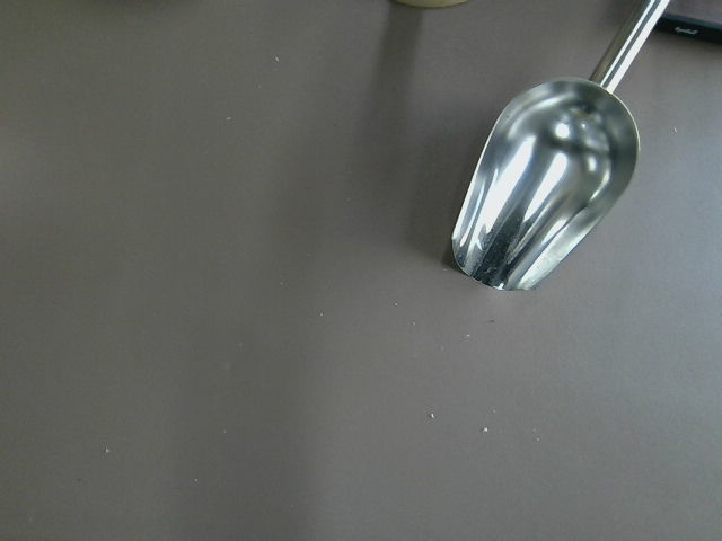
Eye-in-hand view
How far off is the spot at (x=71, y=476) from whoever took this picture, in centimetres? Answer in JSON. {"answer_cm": 36}
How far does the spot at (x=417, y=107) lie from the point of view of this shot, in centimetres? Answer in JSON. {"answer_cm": 39}
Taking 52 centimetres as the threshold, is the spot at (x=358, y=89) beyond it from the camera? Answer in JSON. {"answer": false}
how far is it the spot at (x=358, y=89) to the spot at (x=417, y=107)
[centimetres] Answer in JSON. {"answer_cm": 5}
